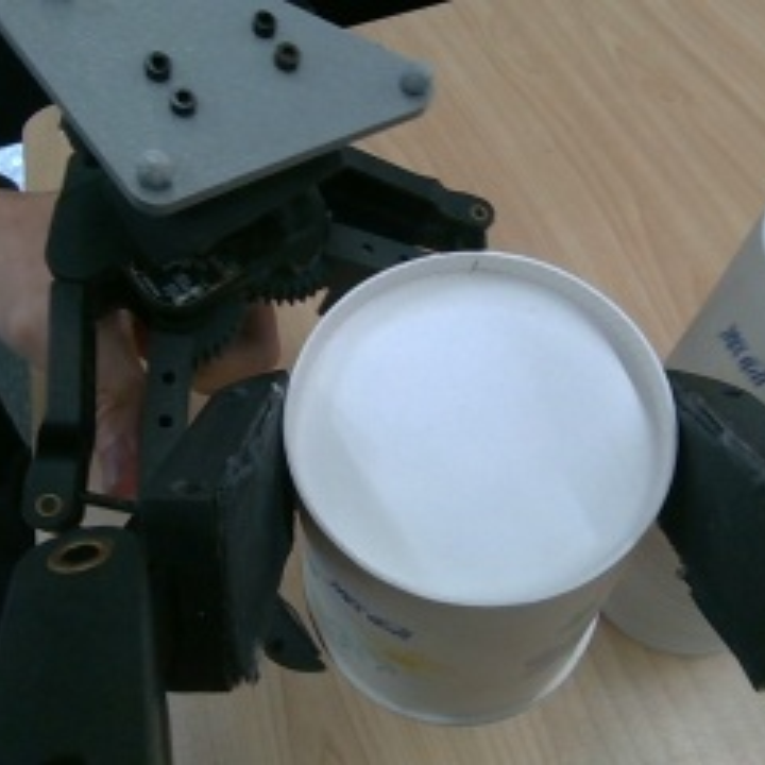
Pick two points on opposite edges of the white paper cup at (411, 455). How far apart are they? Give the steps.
Physical size ≈ 4.6 cm
Edge pixels: (291, 393), (616, 563)
Apparent size = sqrt((616 - 291)^2 + (563 - 393)^2) = 367 px
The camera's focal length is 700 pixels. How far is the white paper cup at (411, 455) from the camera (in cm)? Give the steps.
Depth = focal length * physical size / apparent size = 700 * 4.6 / 367 = 8.8 cm
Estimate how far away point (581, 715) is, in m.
0.25
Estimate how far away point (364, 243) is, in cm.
18.2
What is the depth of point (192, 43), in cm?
11.5
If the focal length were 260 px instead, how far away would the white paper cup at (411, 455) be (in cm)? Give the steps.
Depth = focal length * physical size / apparent size = 260 * 4.6 / 367 = 3.3 cm
